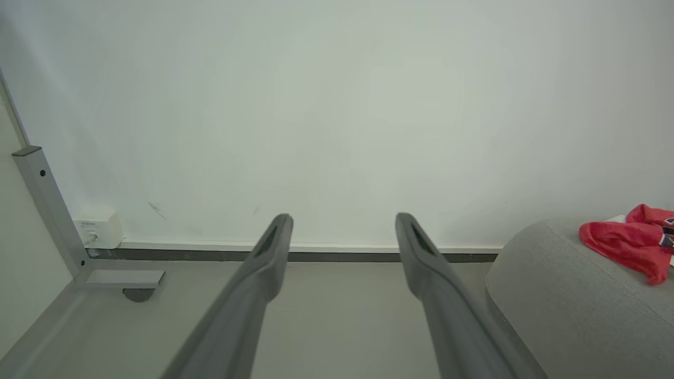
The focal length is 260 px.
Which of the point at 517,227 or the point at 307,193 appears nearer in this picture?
the point at 307,193

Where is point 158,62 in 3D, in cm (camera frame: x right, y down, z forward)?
(-36.2, -28.1, 50.2)

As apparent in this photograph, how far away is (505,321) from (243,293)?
71.6cm

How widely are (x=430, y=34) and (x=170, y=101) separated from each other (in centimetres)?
57.5

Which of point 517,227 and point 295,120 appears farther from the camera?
point 517,227

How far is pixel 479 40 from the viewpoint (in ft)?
1.811

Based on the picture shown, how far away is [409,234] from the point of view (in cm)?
9.2

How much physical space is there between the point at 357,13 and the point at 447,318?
600 mm

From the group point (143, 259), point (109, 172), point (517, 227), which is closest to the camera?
point (109, 172)

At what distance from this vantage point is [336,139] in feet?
2.056

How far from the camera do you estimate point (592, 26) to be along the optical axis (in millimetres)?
554

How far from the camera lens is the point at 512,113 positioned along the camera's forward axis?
0.644m

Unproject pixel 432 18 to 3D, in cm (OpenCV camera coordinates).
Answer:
(19.9, -38.2, 52.2)

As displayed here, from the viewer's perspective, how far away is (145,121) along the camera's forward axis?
55.2 centimetres

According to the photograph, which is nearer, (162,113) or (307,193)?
(162,113)

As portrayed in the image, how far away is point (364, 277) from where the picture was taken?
79.5 cm

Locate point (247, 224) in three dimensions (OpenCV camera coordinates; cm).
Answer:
(-25.1, 6.6, 71.4)

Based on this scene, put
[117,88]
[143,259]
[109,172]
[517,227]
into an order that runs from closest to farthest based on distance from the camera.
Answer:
[117,88] → [109,172] → [143,259] → [517,227]

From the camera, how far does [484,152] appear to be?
69.3 cm

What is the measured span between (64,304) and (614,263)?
1.108m

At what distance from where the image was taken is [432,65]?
0.568 meters

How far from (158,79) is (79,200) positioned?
0.391 m

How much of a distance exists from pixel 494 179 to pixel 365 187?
0.384 m
